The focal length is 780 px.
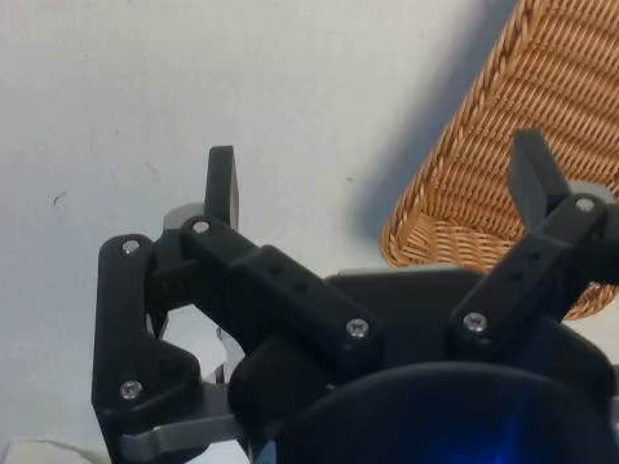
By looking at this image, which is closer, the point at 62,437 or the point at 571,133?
the point at 571,133

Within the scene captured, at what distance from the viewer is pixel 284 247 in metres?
0.646

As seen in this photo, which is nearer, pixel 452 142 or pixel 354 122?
pixel 452 142

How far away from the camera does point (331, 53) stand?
550 millimetres

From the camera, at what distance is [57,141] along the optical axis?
57.9cm

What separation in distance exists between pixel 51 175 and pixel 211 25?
0.570 ft

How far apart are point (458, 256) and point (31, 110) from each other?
33.3 centimetres

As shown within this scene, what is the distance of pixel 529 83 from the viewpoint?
1.832 ft

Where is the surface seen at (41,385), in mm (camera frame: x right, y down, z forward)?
(-253, 145, 732)

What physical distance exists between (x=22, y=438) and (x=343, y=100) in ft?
1.576

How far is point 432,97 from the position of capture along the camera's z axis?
0.575m

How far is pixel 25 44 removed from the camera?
1.747 feet

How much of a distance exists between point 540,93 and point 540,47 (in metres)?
0.036

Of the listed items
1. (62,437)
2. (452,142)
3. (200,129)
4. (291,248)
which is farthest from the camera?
(62,437)

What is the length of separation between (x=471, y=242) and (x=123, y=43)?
0.298 meters

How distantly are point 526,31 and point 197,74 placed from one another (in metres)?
0.219

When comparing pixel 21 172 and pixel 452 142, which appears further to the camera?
pixel 21 172

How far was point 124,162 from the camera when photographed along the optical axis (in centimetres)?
59.1

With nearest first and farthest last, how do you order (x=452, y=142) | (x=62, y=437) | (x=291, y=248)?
(x=452, y=142) → (x=291, y=248) → (x=62, y=437)

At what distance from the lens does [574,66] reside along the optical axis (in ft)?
1.808

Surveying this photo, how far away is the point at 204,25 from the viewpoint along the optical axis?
0.532 meters

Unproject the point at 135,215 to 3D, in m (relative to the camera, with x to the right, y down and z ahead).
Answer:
(-0.139, -0.013, 0.621)

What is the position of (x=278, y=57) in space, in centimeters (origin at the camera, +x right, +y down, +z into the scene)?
(-2.2, -12.0, 54.8)
